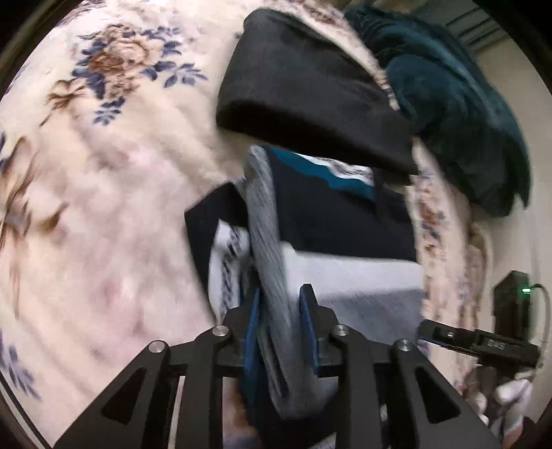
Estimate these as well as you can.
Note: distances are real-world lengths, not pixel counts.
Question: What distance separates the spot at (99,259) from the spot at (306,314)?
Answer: Just about 5.9 inches.

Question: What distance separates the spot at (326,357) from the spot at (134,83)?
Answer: Just about 11.1 inches.

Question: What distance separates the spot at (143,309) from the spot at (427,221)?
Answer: Just about 18.2 inches.

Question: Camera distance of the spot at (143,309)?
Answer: 5.0 inches from the camera.

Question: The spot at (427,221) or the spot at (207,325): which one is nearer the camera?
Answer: The spot at (207,325) is closer to the camera.

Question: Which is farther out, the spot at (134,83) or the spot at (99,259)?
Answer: I think the spot at (134,83).

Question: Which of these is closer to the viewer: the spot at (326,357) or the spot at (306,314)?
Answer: The spot at (326,357) is closer to the camera.

